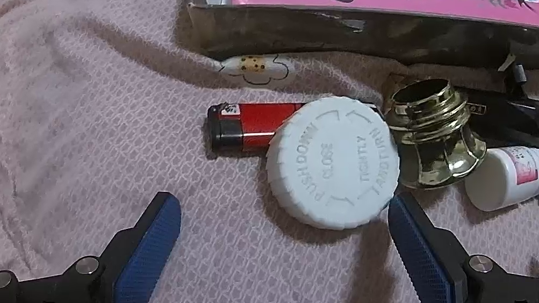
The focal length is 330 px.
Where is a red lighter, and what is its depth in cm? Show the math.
Pixel: (250, 124)
Opposite edges: (255, 103), (255, 154)
Span in pixels = 154 - 103 = 51 px
Actual span ≈ 2.1 cm
Depth = focal length · actual span / span in pixels = 330 · 2.1 / 51 = 13.6 cm
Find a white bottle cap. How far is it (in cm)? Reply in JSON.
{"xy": [333, 162], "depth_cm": 11.6}
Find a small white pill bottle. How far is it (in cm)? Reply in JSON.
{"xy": [508, 175], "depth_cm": 11.0}
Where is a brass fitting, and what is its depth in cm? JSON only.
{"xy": [432, 138], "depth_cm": 11.7}
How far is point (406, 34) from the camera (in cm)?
14.3
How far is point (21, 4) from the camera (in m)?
0.174
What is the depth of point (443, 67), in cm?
16.4
